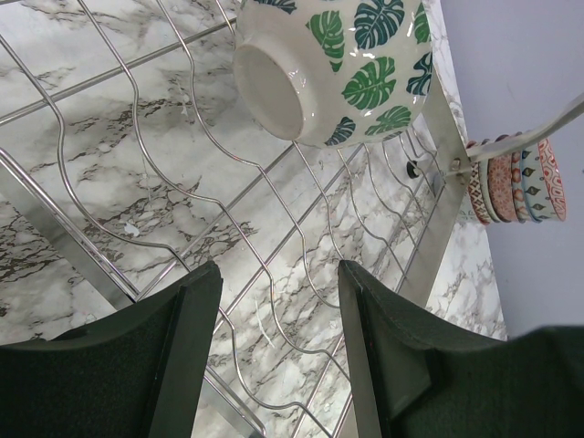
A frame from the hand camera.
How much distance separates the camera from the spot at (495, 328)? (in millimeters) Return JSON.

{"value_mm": 649}

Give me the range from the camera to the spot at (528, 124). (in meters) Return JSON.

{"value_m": 0.632}

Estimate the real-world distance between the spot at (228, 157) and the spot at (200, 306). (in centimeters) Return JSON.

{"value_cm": 15.8}

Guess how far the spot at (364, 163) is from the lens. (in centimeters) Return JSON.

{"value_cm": 38.6}

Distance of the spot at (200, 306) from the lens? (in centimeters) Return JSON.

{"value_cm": 11.6}

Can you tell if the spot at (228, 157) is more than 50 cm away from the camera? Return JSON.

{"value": false}

